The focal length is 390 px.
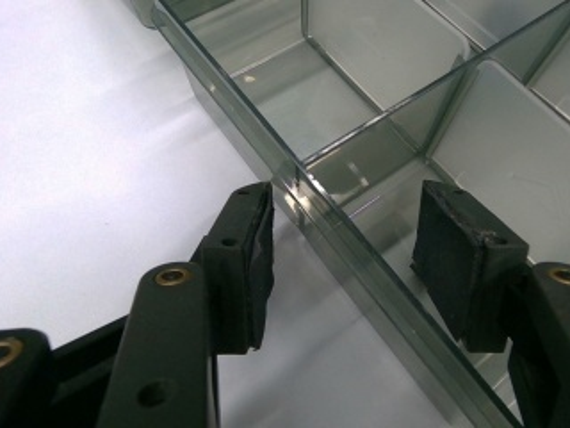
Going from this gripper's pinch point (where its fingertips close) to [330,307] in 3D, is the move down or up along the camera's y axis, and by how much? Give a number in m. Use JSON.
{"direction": "down", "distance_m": 0.018}

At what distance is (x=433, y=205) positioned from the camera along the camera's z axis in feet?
0.264

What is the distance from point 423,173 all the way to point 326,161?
0.052 meters

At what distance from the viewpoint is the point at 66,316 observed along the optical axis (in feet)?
0.354

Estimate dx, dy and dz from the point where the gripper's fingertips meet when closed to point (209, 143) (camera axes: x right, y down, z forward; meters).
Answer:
(-0.044, -0.030, 0.016)

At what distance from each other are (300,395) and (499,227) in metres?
0.063

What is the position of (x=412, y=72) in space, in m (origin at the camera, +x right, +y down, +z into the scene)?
(0.035, -0.039, 0.103)

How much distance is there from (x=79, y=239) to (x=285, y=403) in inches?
2.92

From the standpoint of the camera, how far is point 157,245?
11.5 centimetres

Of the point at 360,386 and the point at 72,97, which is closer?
the point at 360,386

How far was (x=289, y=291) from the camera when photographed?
0.351 feet

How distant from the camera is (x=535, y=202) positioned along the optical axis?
0.089m

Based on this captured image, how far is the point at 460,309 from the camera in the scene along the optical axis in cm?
7.0

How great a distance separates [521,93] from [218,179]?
85mm

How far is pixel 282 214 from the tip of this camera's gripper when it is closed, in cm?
2.2

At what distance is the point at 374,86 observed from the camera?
0.122 m

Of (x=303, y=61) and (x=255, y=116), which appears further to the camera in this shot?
(x=303, y=61)

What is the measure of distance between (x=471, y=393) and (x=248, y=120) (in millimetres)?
65

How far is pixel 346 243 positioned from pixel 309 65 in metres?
0.090

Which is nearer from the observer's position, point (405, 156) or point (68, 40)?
point (405, 156)

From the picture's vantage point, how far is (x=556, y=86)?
0.118 metres

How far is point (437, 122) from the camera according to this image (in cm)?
10.1

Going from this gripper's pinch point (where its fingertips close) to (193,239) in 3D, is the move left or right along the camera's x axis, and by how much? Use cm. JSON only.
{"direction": "left", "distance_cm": 4.6}

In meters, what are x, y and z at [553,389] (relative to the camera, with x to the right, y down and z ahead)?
(0.037, 0.024, 0.050)

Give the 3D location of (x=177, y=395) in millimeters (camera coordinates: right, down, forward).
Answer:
(-12, 20, 44)

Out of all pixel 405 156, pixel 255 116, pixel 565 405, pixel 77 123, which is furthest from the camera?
pixel 77 123

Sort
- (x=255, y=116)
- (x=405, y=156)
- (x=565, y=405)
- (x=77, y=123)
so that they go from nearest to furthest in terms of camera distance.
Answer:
1. (x=565, y=405)
2. (x=255, y=116)
3. (x=405, y=156)
4. (x=77, y=123)
